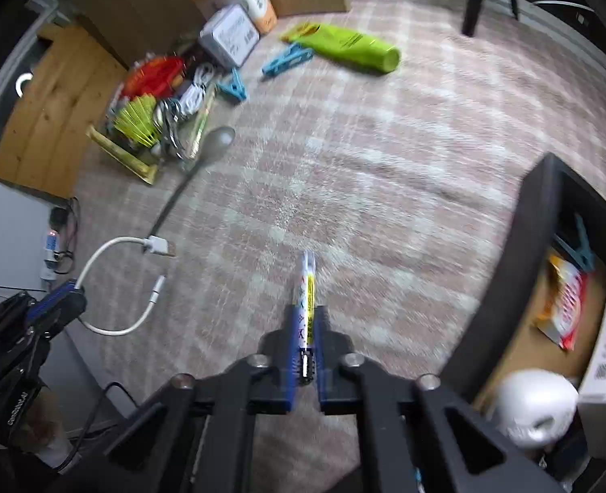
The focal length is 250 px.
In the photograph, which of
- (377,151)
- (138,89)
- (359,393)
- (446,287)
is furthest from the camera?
(138,89)

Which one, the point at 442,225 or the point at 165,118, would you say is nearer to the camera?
the point at 442,225

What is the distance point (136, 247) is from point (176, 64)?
0.813ft

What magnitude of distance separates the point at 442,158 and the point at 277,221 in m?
0.14

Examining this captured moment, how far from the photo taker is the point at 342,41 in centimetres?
18.5

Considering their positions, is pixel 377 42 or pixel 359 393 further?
pixel 377 42

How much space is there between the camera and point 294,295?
0.18m

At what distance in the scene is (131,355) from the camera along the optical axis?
0.795 ft

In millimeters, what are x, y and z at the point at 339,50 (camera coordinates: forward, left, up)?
(187, -36, 195)

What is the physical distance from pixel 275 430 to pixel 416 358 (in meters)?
0.13

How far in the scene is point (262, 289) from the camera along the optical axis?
0.19 meters

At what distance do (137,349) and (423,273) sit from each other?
12.57 inches

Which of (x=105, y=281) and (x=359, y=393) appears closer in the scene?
(x=359, y=393)

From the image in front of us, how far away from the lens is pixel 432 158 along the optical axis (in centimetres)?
15.9

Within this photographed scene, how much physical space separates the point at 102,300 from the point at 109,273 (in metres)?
0.05

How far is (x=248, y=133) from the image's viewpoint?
21.8cm

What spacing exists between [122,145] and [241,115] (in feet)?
0.63

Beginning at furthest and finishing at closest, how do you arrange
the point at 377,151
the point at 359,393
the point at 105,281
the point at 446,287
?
the point at 105,281 > the point at 377,151 > the point at 446,287 > the point at 359,393

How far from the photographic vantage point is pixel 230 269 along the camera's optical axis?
203 mm

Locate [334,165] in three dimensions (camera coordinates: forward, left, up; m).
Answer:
(0.184, -0.024, 0.063)

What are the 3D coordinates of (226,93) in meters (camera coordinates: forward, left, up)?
(0.232, 0.087, 0.174)

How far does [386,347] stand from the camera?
15.4cm

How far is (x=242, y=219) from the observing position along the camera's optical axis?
0.673 ft
